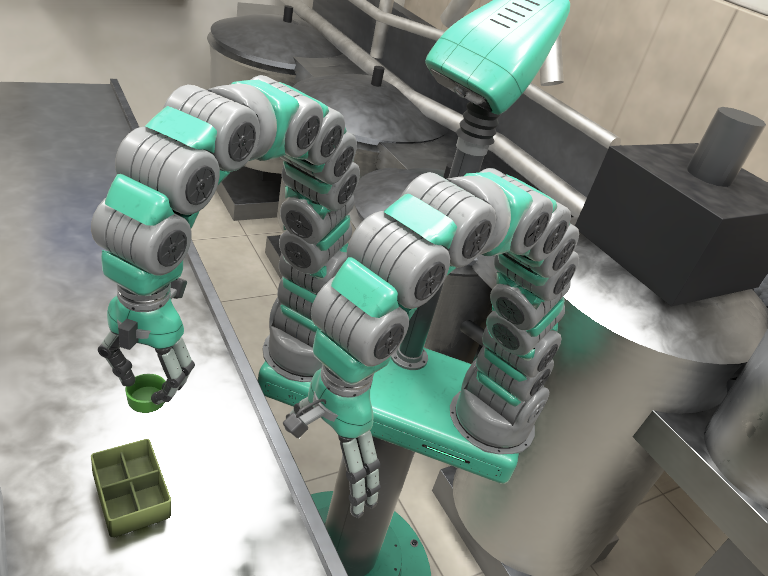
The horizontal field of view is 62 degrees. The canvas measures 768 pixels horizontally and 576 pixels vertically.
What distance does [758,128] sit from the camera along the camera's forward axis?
4.270ft

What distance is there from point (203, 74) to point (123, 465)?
3.341m

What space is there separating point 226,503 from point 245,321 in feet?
5.801

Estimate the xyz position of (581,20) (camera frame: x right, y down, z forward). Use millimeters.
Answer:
(917, -1243, 2947)

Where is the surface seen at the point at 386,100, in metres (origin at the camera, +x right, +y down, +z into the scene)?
(0.010, -0.736, 2.490)

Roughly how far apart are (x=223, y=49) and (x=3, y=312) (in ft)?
6.935

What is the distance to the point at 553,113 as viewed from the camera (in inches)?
79.09

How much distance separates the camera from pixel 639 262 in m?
1.414

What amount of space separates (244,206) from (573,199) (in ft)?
6.211

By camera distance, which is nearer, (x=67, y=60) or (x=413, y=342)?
(x=413, y=342)

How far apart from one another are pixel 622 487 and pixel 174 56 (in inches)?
132.16

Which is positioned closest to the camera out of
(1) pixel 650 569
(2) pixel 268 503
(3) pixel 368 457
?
(3) pixel 368 457

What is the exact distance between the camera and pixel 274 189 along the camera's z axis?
3.517m

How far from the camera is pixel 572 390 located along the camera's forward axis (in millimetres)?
1504

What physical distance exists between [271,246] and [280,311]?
1822 millimetres

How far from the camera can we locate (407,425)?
1290 mm

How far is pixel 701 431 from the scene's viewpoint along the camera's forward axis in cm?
142.2

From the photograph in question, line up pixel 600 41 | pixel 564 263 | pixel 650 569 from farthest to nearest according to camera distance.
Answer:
pixel 600 41 > pixel 650 569 > pixel 564 263

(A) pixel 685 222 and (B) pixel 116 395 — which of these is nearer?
(B) pixel 116 395

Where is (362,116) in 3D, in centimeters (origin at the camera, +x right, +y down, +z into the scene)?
(-8.1, -64.8, 239.7)

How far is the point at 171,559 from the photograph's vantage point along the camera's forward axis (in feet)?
3.046

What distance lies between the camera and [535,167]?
2.134 metres

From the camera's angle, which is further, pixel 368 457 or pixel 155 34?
pixel 155 34
